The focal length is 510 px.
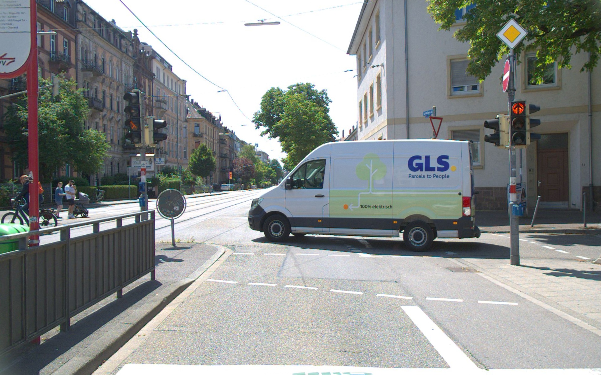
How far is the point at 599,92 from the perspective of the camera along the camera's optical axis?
1989 centimetres

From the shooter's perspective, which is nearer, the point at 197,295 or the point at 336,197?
the point at 197,295

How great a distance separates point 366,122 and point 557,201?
12230 mm

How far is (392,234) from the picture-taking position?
1212cm

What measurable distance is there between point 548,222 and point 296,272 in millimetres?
11939

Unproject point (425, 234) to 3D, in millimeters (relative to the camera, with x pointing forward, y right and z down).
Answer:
(11898, 2837, 1131)

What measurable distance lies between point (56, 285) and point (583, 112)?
68.4ft

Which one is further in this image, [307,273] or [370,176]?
[370,176]

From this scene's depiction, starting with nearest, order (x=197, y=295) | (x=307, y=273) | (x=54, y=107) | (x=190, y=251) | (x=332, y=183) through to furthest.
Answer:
(x=197, y=295), (x=307, y=273), (x=190, y=251), (x=332, y=183), (x=54, y=107)

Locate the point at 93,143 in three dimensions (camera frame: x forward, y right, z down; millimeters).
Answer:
(37276, -15639, -2848)

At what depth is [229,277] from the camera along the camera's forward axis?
332 inches

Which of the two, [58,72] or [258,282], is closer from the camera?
[258,282]

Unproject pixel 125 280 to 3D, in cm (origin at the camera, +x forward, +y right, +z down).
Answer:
(634, -225, 115)

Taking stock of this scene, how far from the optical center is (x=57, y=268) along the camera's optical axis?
15.0 feet

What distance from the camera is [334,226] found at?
12.6 m

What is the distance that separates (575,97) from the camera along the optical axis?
20.3 m

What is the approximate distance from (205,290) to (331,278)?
220cm

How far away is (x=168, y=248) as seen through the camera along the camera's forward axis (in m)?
11.4

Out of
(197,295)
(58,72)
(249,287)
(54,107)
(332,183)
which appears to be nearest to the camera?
(197,295)

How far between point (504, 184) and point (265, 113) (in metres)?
41.7

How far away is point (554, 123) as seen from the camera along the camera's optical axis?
20802 mm

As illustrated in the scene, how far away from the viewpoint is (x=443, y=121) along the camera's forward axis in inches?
885

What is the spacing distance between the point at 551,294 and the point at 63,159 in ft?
113
